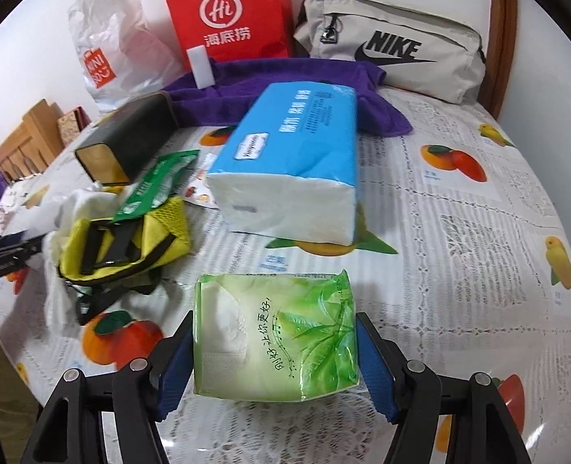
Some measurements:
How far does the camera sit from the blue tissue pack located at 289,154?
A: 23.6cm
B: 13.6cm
B

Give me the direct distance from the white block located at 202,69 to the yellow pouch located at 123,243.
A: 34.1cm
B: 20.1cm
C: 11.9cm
A

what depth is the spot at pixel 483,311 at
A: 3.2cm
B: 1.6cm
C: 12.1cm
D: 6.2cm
C

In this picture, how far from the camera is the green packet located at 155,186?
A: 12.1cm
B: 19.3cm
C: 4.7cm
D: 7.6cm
B

